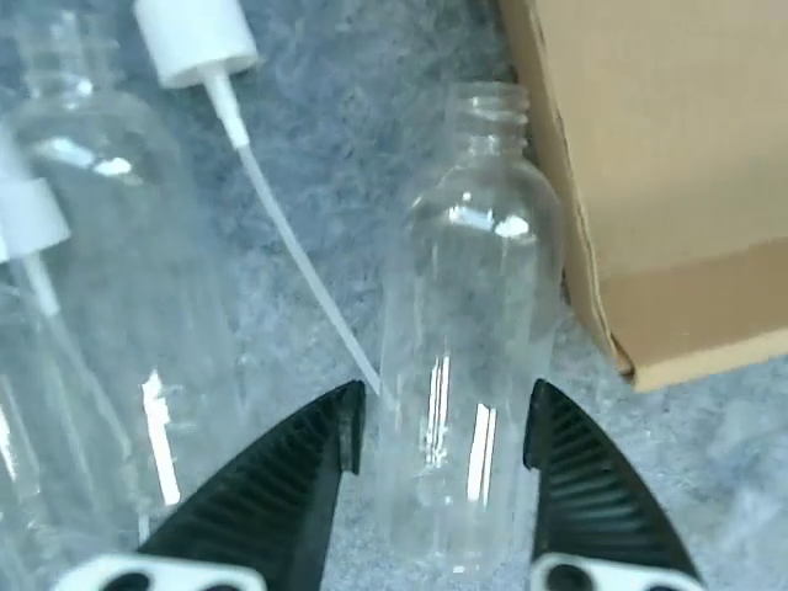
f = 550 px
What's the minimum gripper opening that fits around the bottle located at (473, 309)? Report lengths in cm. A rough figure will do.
I'd put it at 5 centimeters.
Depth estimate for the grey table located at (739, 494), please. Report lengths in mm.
175 millimeters.
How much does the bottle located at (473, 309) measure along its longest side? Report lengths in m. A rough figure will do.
Around 0.15 meters long.
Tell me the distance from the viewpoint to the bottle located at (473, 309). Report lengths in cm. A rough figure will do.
16 centimeters from the camera.
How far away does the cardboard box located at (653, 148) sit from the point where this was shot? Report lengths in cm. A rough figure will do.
Looks like 14 centimeters.
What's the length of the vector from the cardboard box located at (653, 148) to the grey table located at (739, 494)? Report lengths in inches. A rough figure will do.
They're about 4 inches apart.
